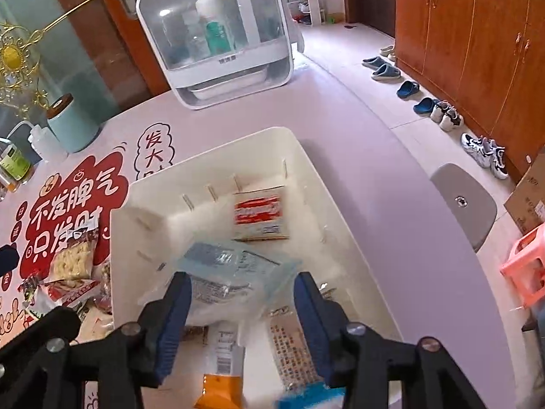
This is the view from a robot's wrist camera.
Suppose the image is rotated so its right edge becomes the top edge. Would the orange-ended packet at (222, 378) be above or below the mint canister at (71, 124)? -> Above
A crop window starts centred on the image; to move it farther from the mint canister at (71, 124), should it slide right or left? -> Right
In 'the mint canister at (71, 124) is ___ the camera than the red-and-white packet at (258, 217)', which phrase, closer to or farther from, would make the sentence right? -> Farther from
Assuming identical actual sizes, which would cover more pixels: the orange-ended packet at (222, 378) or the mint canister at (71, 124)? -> The orange-ended packet
